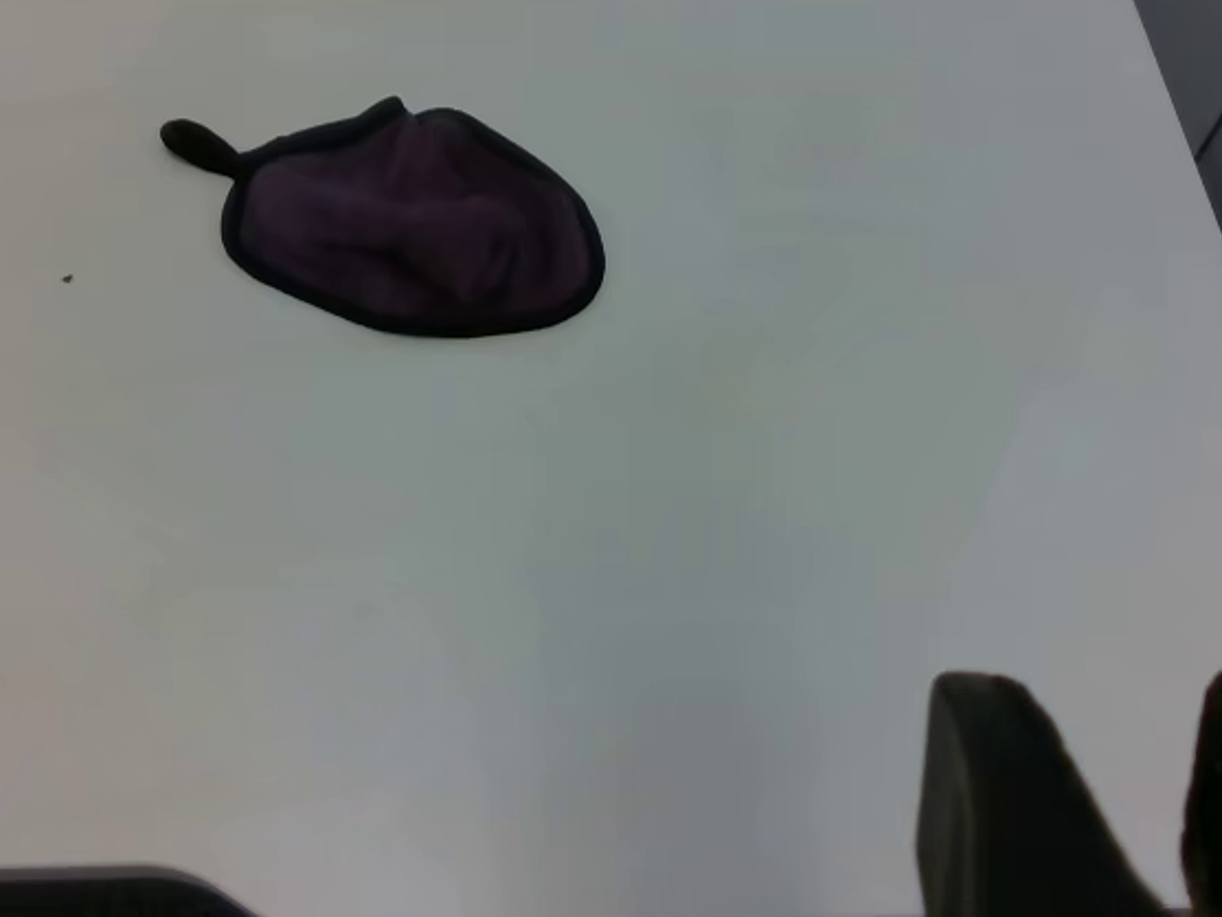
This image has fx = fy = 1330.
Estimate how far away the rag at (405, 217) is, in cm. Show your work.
Real span ~ 16.1 cm
Edges: (222, 217), (591, 217)
Apparent span = 591 - 222 = 369 px
Depth = focal length * real span / apparent span = 1330 * 16.1 / 369 = 58.0 cm
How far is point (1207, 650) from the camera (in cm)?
51.0
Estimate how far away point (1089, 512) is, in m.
0.54
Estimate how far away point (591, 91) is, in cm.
64.3
